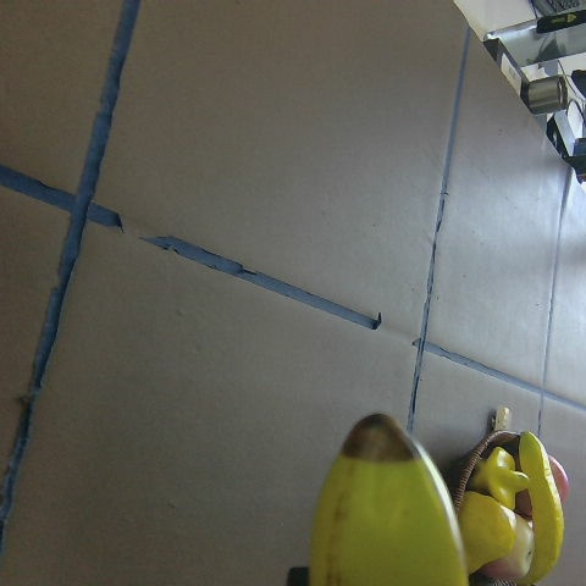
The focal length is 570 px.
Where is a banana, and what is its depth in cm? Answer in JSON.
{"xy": [385, 525], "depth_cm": 15.6}
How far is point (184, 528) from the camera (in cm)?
38.2
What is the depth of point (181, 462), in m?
0.379
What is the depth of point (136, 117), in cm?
34.8
